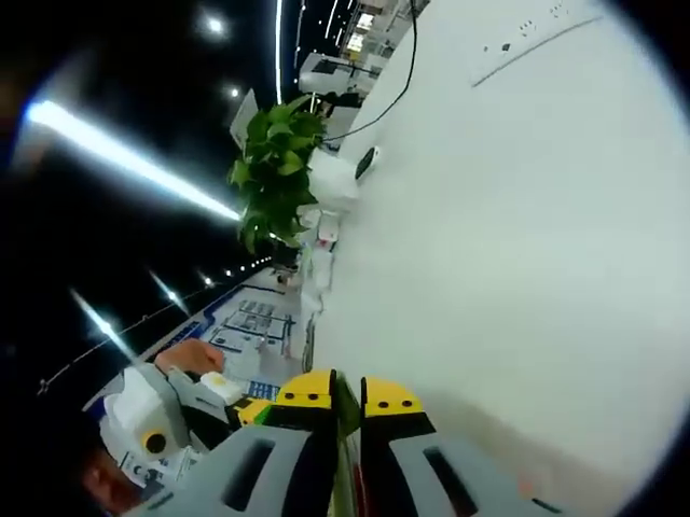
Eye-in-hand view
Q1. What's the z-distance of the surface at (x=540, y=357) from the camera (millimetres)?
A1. 72 millimetres

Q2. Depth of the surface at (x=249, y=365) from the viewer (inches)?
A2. 97.8 inches

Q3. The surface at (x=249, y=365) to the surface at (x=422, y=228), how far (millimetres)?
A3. 3002 millimetres

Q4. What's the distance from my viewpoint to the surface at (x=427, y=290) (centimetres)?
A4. 17.9 centimetres

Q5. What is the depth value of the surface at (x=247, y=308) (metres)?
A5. 4.330 metres

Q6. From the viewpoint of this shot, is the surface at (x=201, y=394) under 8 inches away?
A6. yes

